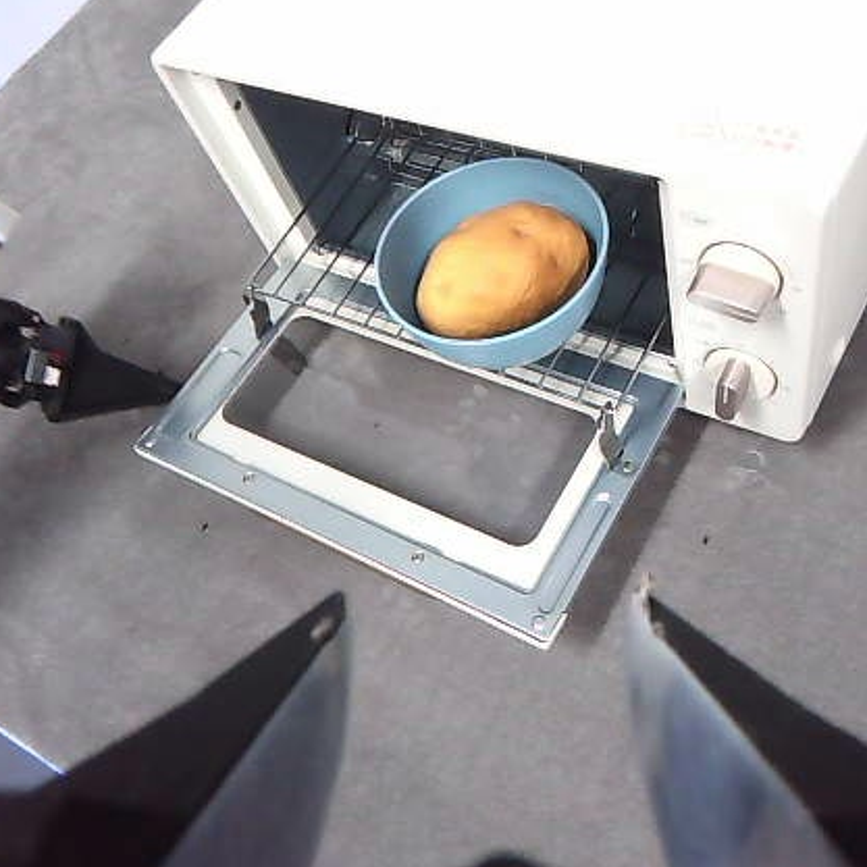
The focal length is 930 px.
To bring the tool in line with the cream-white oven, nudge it right.
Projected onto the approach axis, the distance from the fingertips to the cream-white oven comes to thirty centimetres.
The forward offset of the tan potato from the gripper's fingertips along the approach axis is thirty-four centimetres.
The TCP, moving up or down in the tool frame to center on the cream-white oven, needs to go six centimetres up.
